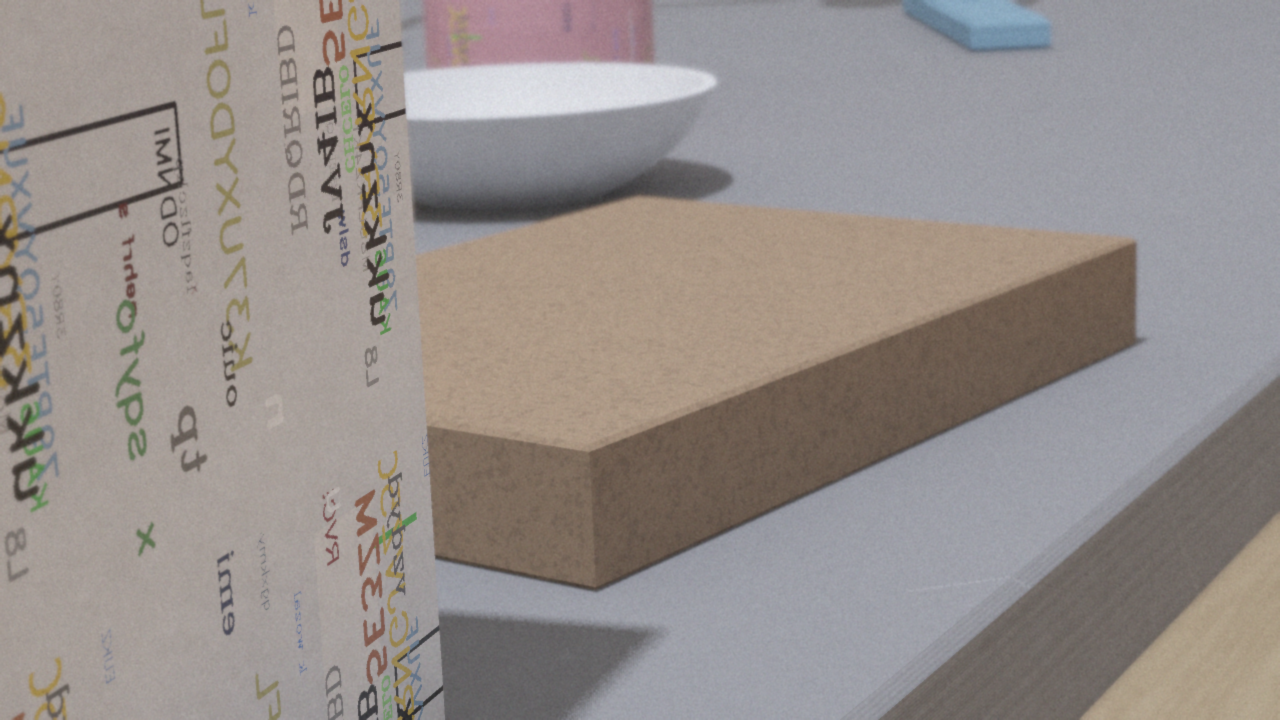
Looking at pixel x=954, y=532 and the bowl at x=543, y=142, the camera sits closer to pixel x=954, y=532.
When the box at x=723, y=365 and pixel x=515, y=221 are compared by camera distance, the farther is pixel x=515, y=221.
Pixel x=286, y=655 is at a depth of 9.6 inches.
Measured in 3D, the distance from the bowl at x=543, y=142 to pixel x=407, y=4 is 25.4 inches.
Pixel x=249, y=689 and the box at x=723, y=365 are 5.7 inches apart.
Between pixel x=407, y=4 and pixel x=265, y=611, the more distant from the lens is pixel x=407, y=4.
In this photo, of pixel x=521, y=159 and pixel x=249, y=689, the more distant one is pixel x=521, y=159.
